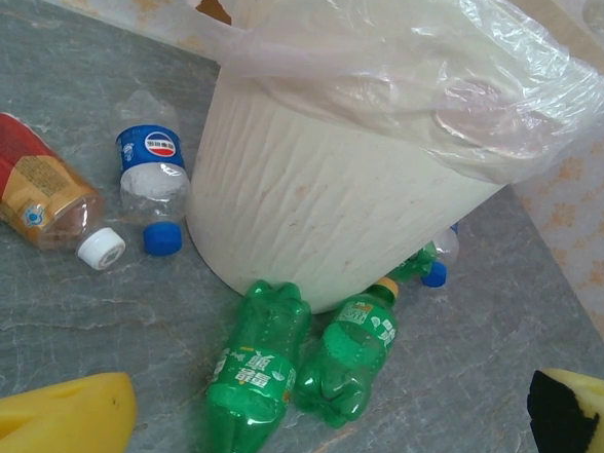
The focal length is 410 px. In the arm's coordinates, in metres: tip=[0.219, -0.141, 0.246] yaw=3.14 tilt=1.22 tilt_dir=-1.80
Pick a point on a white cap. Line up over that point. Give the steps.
White cap: pixel (104, 247)
Where the gripper would land: below the image
Offset right in the image ≈ -0.077 m
Offset up in the image ≈ 0.157 m
Image right, in the arm's axes = (cos(yaw), sin(yaw)) = (cos(3.14), sin(3.14)) = (-1.000, 0.002)
Image up, in the arm's axes = (-sin(yaw), cos(yaw)) = (-0.002, -1.000)
Move = offset right × image right + offset up × image up = -0.077 × (-1.000, 0.002) + 0.157 × (-0.002, -1.000) = (0.077, -0.157) m
Goal = tip + move = (0.219, -0.141) + (0.077, -0.157) = (0.296, -0.298) m
Length of the move = √(0.077² + (-0.157)²) = 0.175 m
Lined up already (within 0.02 m)? 0.175 ≥ 0.02, so no
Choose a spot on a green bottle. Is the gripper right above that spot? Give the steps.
Green bottle: pixel (334, 382)
Where the gripper would land: below the image
Offset right in the image ≈ 0.111 m
Offset up in the image ≈ 0.086 m
Image right, in the arm's axes = (cos(yaw), sin(yaw)) = (cos(3.14), sin(3.14)) = (-1.000, 0.002)
Image up, in the arm's axes = (-sin(yaw), cos(yaw)) = (-0.002, -1.000)
Move = offset right × image right + offset up × image up = 0.111 × (-1.000, 0.002) + 0.086 × (-0.002, -1.000) = (-0.111, -0.086) m
Goal = tip + move = (0.219, -0.141) + (-0.111, -0.086) = (0.108, -0.227) m
Length of the move = √((-0.111)² + (-0.086)²) = 0.140 m
Lined up (within 0.02 m)? 0.140 ≥ 0.02, so no
